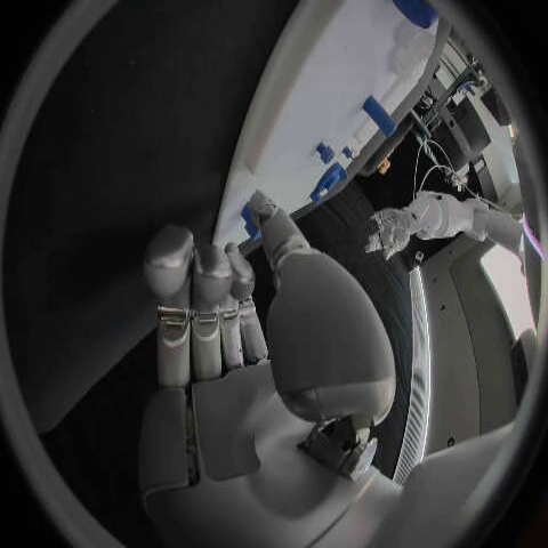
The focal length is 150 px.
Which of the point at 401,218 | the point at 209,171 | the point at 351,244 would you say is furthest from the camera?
the point at 351,244

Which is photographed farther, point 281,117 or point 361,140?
point 361,140

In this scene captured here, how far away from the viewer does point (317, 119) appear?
0.083m

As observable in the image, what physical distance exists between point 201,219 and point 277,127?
7.8 cm

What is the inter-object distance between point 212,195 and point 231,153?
0.029m

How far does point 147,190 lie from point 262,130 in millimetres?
63

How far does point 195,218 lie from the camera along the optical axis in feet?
0.344

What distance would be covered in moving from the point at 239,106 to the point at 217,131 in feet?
0.051

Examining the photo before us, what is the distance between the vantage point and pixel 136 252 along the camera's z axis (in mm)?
77

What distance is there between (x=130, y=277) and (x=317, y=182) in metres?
0.295

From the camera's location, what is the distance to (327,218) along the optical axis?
125.1cm

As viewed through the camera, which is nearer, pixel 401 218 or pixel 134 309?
pixel 134 309

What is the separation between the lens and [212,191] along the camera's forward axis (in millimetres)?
99

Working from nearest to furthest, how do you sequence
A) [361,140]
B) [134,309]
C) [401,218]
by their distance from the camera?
[134,309], [361,140], [401,218]

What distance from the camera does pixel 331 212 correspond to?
1.329m

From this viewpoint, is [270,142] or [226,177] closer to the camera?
[270,142]

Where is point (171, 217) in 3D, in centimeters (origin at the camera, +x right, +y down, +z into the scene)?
(-6.3, -2.9, 8.5)

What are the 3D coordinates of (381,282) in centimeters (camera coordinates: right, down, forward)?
(122.2, 7.5, 142.2)

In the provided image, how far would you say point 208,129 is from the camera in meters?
0.060

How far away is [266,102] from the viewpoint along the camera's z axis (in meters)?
0.058

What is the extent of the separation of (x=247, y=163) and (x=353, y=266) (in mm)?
1345

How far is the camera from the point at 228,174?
95 millimetres

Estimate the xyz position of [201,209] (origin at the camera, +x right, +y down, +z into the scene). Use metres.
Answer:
(-0.050, -0.038, 0.103)
